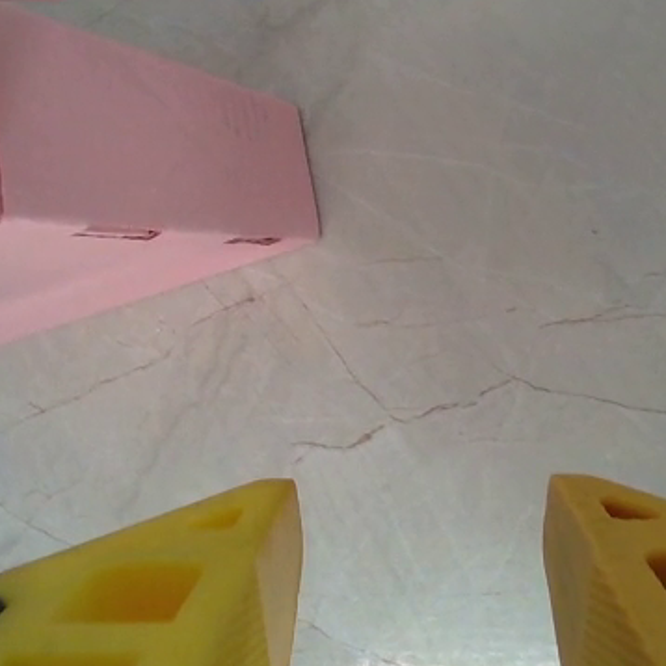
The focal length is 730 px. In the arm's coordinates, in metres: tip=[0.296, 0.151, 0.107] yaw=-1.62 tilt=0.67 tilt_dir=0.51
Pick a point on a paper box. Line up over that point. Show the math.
Paper box: at (103, 185)
Spot straight below the gripper: (569, 419)
Error right in the image ≈ -0.072 m
Error up in the image ≈ 0.052 m
Image right, in the arm's axes = (cos(yaw), sin(yaw)) = (cos(-1.62), sin(-1.62)) = (-0.049, -0.999)
Image up, in the arm's axes = (-sin(yaw), cos(yaw)) = (0.999, -0.049)
Move = error right · image right + error up · image up = -0.072 · (-0.049, -0.999) + 0.052 · (0.999, -0.049) = (0.055, 0.069) m
New position = tip + move = (0.296, 0.151) + (0.055, 0.069) = (0.351, 0.220) m
Distance to move = √(0.055² + 0.069²) = 0.088 m
Lined up before moving (within 0.02 m)? 0.088 ≥ 0.02, so no
